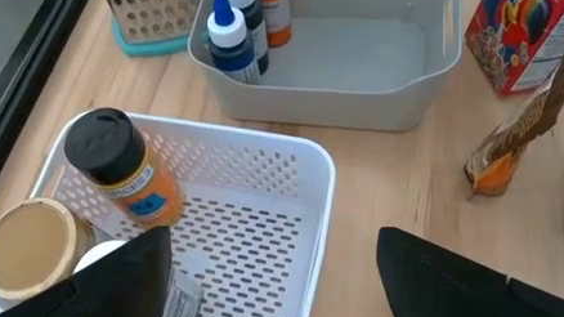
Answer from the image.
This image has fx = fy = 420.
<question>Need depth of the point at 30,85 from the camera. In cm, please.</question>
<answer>Estimated at 40.6 cm.</answer>
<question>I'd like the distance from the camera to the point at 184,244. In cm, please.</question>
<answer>I'd estimate 32.3 cm.</answer>
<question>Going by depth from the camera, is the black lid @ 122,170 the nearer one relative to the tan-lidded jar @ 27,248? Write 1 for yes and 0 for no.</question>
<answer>0</answer>
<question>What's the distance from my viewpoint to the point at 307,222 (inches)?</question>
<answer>It's 12.8 in away.</answer>
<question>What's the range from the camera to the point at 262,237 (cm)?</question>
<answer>I'd estimate 32.2 cm.</answer>
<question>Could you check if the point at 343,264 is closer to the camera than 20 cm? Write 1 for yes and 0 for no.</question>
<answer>0</answer>
